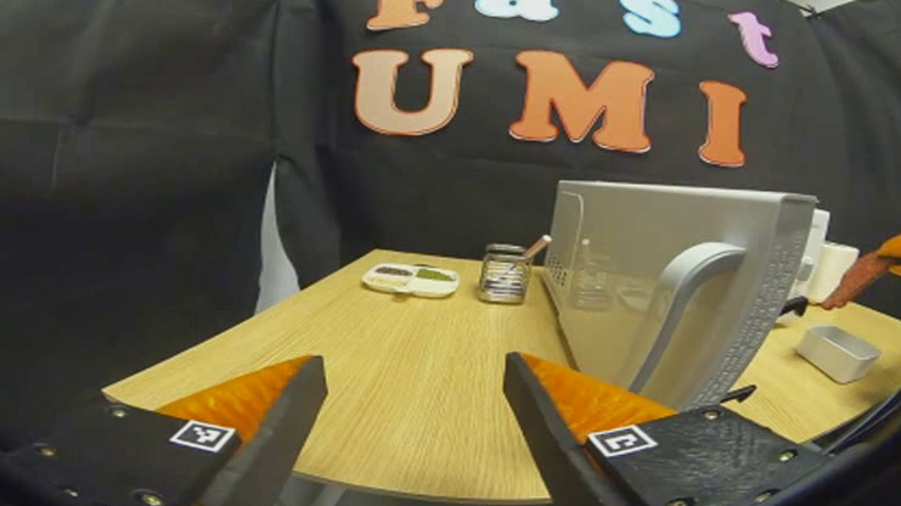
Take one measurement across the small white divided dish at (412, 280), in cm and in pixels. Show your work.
Actual size ≈ 17.1 cm
Edge pixels: (364, 274), (458, 285)
Size in the image = √((458 - 364)² + (285 - 274)²) = 95 px
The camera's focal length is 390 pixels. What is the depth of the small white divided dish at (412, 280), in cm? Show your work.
Depth = focal length · actual size / size in the image = 390 · 17.1 / 95 = 70.2 cm
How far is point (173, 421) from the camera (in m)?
0.077
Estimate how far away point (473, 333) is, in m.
0.496
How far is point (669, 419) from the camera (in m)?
0.075
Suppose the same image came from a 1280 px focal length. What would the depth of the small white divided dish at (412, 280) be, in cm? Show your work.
Depth = focal length · actual size / size in the image = 1280 · 17.1 / 95 = 230.4 cm
